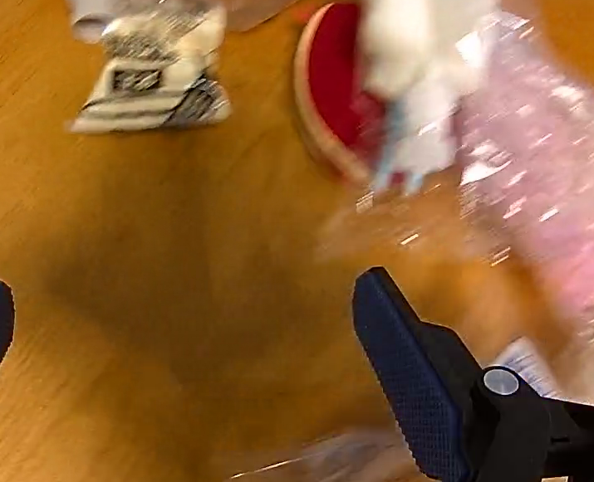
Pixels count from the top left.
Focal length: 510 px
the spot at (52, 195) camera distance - 0.197 meters.
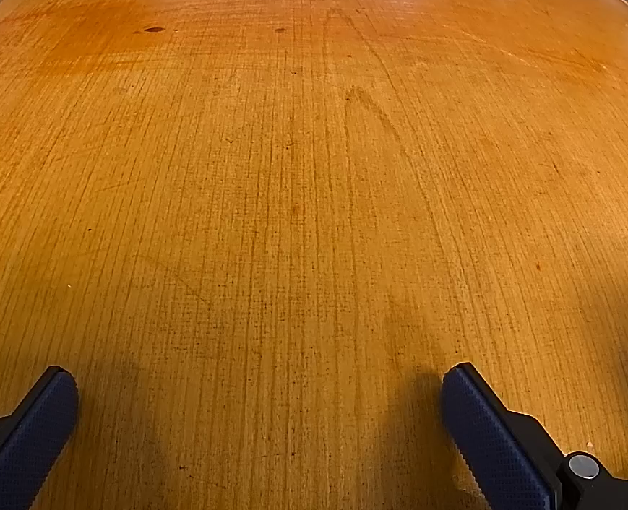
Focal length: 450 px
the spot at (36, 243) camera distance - 0.133 meters.
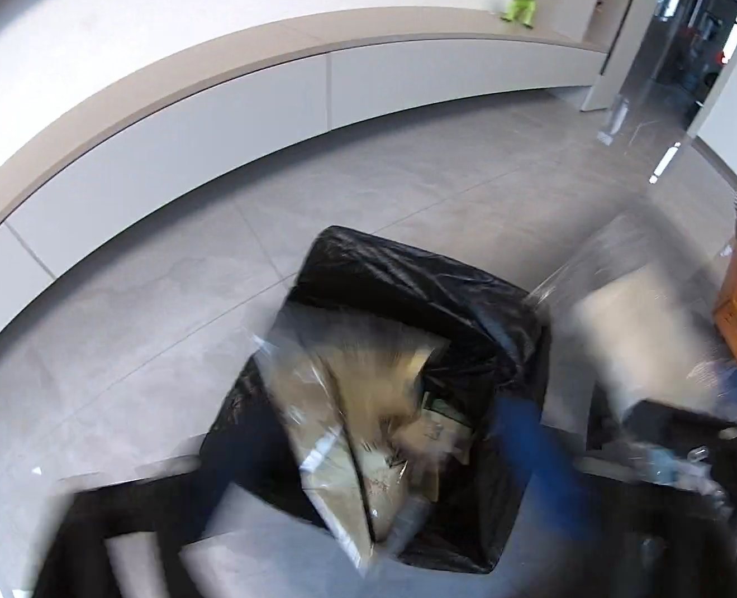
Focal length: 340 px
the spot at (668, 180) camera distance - 1.038 meters.
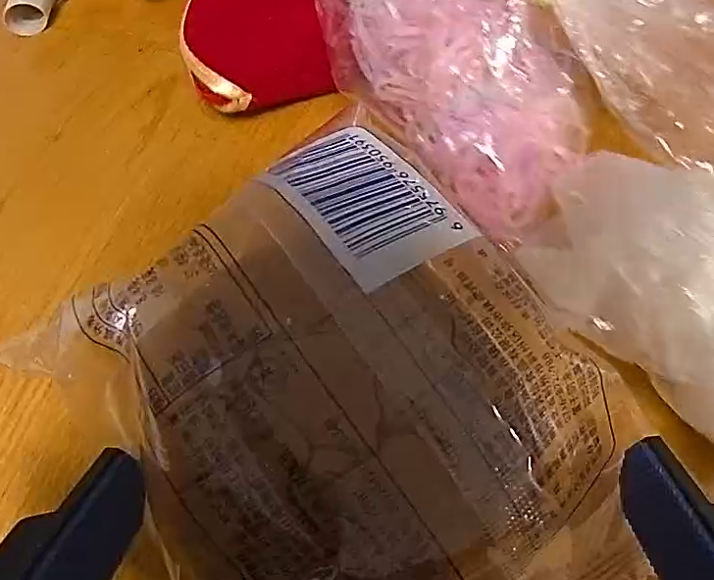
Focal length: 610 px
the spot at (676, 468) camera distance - 0.086 meters.
